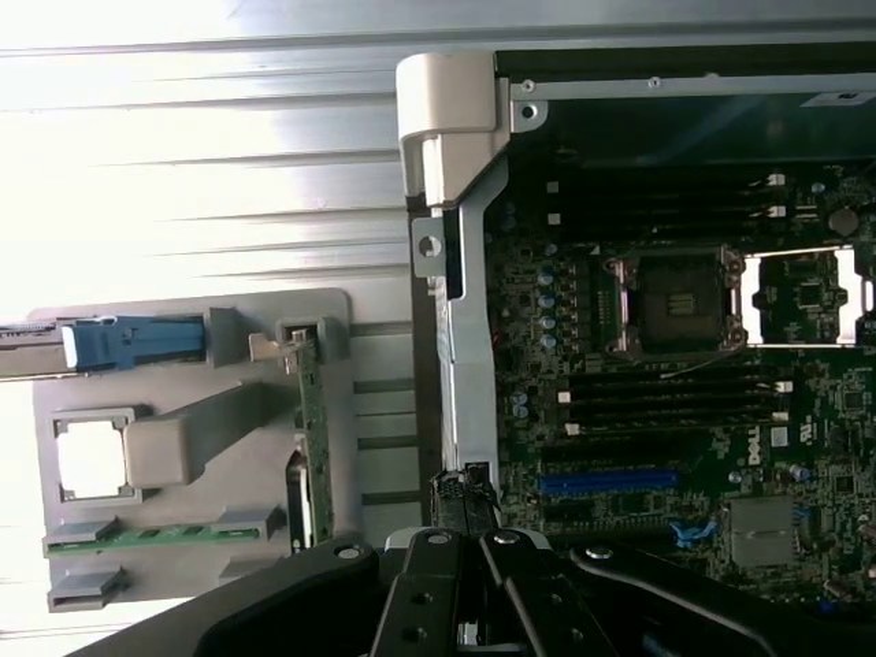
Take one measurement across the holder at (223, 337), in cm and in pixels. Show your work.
Actual size ≈ 21.5 cm
Edges: (40, 460), (354, 437)
Size in the image = √((354 - 40)² + (460 - 437)²) = 315 px
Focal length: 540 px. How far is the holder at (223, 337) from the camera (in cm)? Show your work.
Distance from the camera = focal length × actual size / size in the image = 540 × 21.5 / 315 = 36.9 cm
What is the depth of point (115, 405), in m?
0.365
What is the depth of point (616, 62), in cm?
20.7
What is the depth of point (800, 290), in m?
0.365
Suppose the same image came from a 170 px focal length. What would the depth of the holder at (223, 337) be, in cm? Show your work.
Distance from the camera = focal length × actual size / size in the image = 170 × 21.5 / 315 = 11.6 cm
